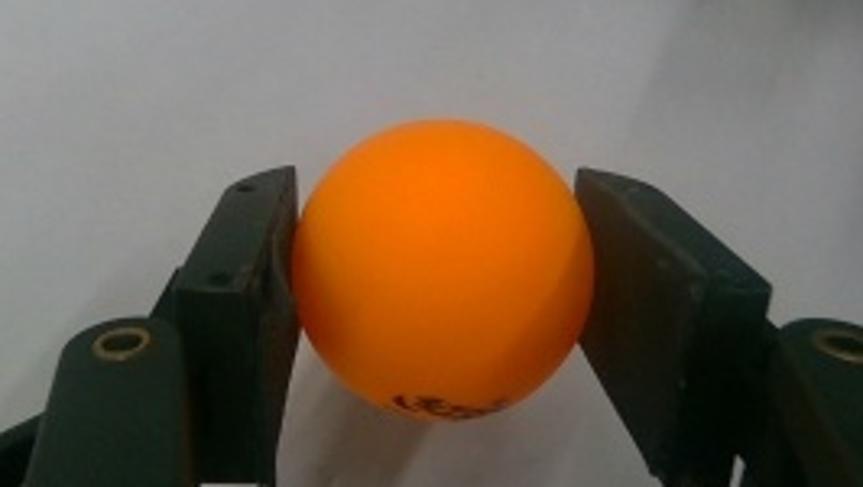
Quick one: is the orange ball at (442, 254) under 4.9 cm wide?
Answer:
yep
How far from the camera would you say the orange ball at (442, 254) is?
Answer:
Depth: 3.1 in.
